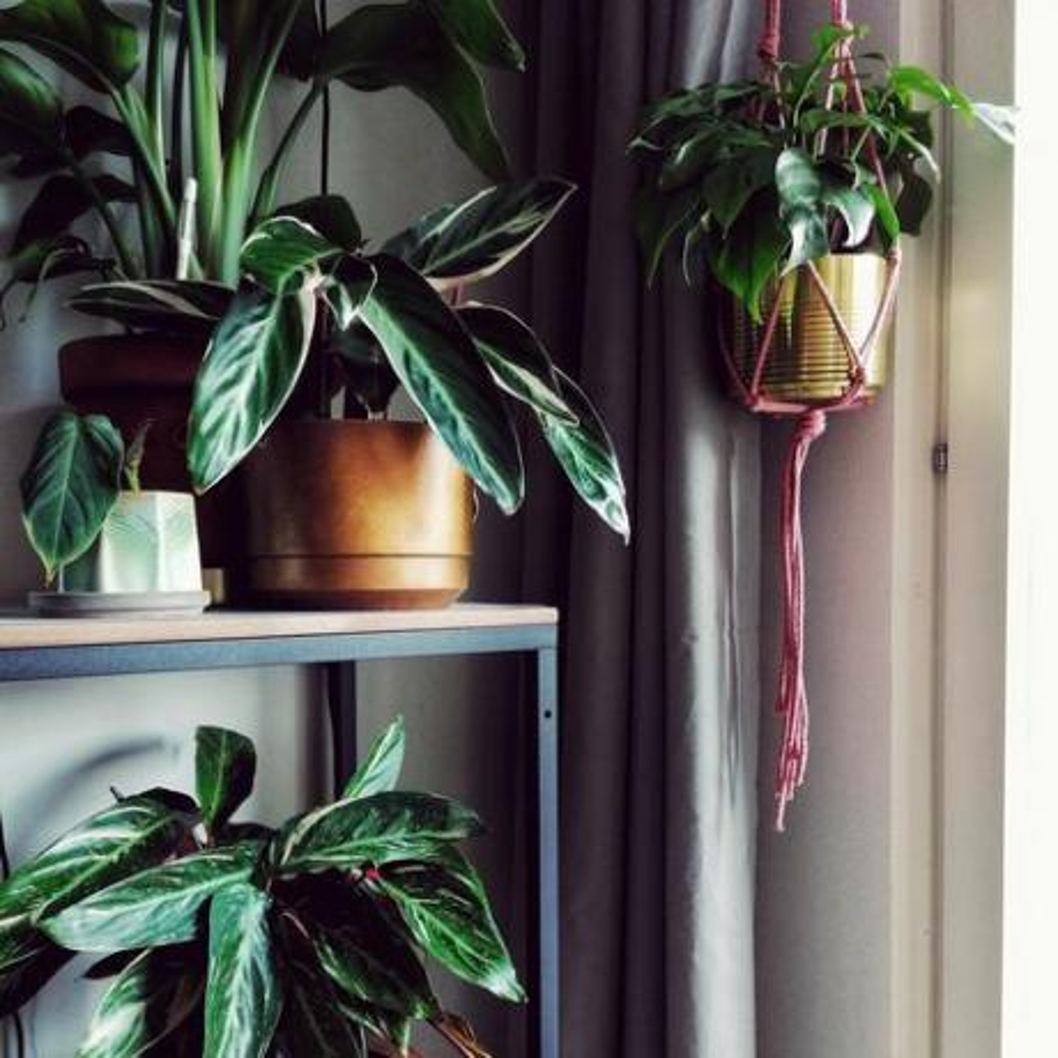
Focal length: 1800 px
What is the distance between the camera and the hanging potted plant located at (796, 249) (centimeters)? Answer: Around 126.3 centimeters
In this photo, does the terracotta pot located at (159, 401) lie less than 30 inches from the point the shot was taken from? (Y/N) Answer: N
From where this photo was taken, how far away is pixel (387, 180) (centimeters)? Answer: Around 160.8 centimeters
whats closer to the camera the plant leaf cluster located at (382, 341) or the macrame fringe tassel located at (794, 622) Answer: The plant leaf cluster
